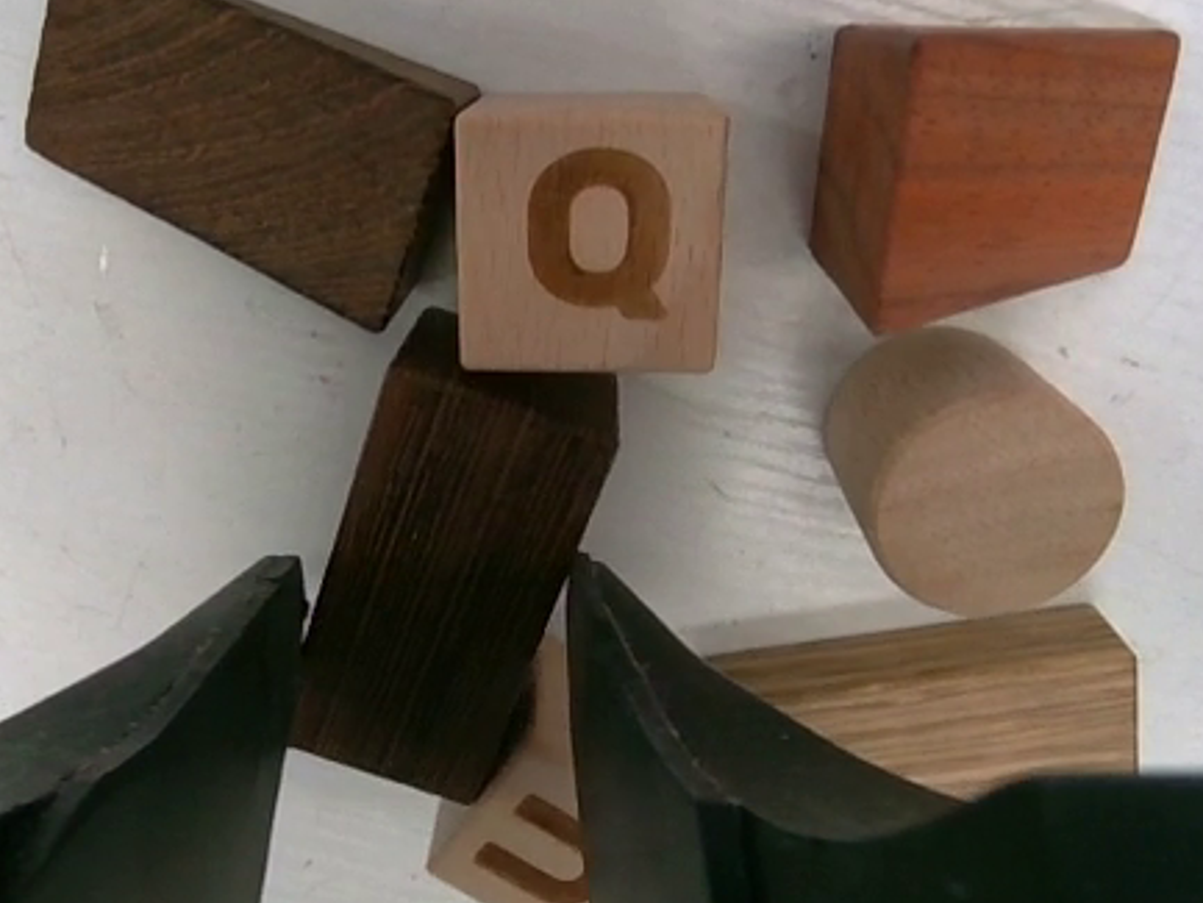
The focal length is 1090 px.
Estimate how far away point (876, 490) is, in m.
0.132
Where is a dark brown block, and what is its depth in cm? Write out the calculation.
Pixel: (482, 476)
Opposite edges: (343, 519), (557, 596)
Size in pixels = √((557 − 343)² + (596 − 519)²) = 227 px
Real size ≈ 2.9 cm
Depth = focal length × real size ÷ size in pixels = 1090 × 2.9 ÷ 227 = 13.9 cm
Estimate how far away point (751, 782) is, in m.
0.076
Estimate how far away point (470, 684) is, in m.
0.145
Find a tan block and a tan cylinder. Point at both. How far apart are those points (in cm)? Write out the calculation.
Tan block: at (593, 198), depth ≈ 12.1 cm
Tan cylinder: at (982, 484), depth ≈ 12.8 cm
Offset in the image plane ≈ 5.7 cm
Depth offset = 12.8 − 12.1 = 0.7 cm
Total distance = √(offset in the image plane² + depth offset²) = √(5.7² + 0.7²) = 5.7 cm
